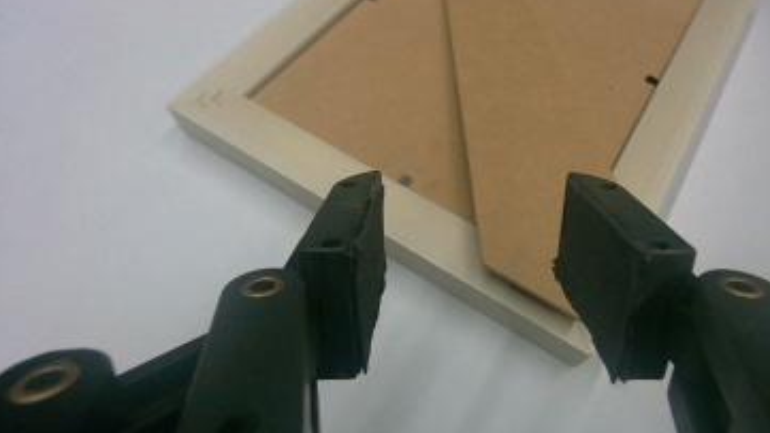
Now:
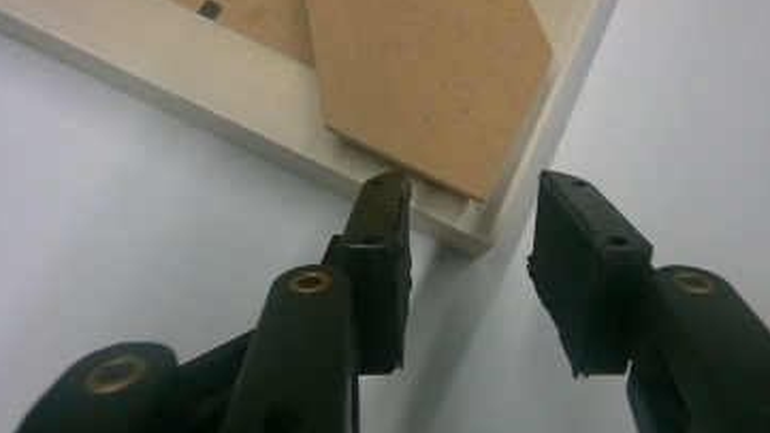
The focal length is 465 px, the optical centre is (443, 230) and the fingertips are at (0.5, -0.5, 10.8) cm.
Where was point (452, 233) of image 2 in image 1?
[561, 345]
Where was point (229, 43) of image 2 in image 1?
[414, 203]
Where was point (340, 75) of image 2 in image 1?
[492, 231]
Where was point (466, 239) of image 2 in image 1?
[571, 351]
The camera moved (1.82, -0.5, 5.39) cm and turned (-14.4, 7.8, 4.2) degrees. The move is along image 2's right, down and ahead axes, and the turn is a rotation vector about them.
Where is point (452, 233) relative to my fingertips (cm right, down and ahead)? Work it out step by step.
Match in image 1: (561, 345)
Lens distortion: small
Without the rotation = (561, 345) rotated by (14.4, -7.8, -4.2) degrees = (496, 218)
Parallax in x = 496 - 452 = 44 px
Pixels from centre = 496 - 443 = 53 px
Depth = (focal length × move right - pixels from centre × move ahead) / parallax = (465 × 1.82 - 53 × 5.39) / 44 = (846.3 - 285.67) / 44 = 560.63 / 44 = 12.7 cm
Right of the camera = (x - centre x) × depth / focal length = (452 - 443) × 12.7 / 465 = 0.2 cm
Down from the camera = (y - centre y) × depth / focal length = (233 - 230) × 12.7 / 465 = 0.1 cm
From the fingertips = (right, down, depth) - fingertips = (0.2, 0.1, 12.7) - (0.5, -0.5, 10.8) = (-0.3, 0.6, 1.9) cm
Between the fingers? no
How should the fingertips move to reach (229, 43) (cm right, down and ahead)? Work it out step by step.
Match in image 1: (414, 203)
Lens distortion: small
Without the rotation = (414, 203) rotated by (14.4, -7.8, -4.2) degrees = (340, 84)
Parallax in x = 340 - 229 = 111 px
Pixels from centre = 340 - 443 = -103 px
Depth = (focal length × move right - pixels from centre × move ahead) / parallax = (465 × 1.82 - (-103) × 5.39) / 111 = (846.3 - (-555.17)) / 111 = 1401.47 / 111 = 12.6 cm
Right of the camera = (x - centre x) × depth / focal length = (229 - 443) × 12.6 / 465 = -5.8 cm
Down from the camera = (y - centre y) × depth / focal length = (43 - 230) × 12.6 / 465 = -5.1 cm
From the fingertips = (right, down, depth) - fingertips = (-5.8, -5.1, 12.6) - (0.5, -0.5, 10.8) = (-6.3, -4.6, 1.8) cm
Between the fingers? no
